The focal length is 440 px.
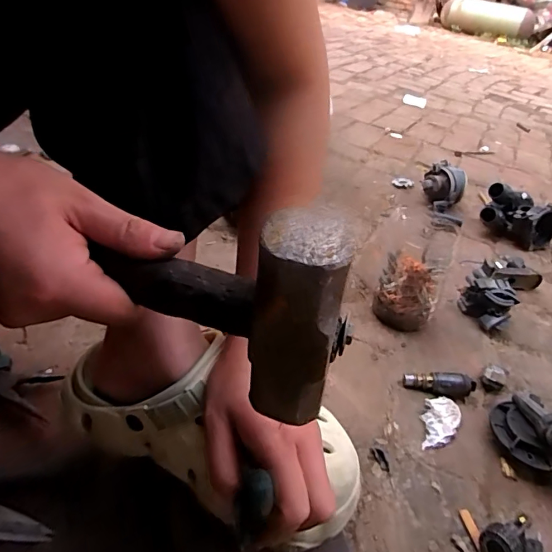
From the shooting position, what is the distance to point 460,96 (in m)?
2.130

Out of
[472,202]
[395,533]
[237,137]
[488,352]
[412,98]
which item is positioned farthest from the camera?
[412,98]

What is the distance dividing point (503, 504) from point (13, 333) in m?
0.578

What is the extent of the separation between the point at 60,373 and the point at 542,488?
0.534 metres

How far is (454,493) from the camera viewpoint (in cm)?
48.9

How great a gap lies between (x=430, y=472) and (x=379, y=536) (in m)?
0.092

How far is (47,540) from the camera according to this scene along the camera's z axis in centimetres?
41.2

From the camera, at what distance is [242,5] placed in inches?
10.54

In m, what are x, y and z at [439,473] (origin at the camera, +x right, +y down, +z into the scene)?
(0.175, 0.199, 0.504)

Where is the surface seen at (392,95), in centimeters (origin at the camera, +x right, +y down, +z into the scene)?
(53.2, -83.1, 187.6)

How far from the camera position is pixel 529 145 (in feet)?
5.085

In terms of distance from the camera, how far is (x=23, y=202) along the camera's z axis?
213 millimetres

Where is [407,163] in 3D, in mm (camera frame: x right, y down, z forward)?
(374, -328, 1201)

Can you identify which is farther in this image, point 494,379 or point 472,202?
point 472,202

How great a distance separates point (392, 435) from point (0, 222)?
0.462 metres

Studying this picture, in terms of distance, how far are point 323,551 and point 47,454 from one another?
0.883 ft

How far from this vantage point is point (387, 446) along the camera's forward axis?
52.4 centimetres

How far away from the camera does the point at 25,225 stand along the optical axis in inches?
8.34

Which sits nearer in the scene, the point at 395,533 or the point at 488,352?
the point at 395,533

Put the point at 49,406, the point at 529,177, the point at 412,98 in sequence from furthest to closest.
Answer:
the point at 412,98
the point at 529,177
the point at 49,406

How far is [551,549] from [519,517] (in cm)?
3.3

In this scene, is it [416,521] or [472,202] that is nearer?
[416,521]

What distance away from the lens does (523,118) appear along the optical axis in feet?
6.172
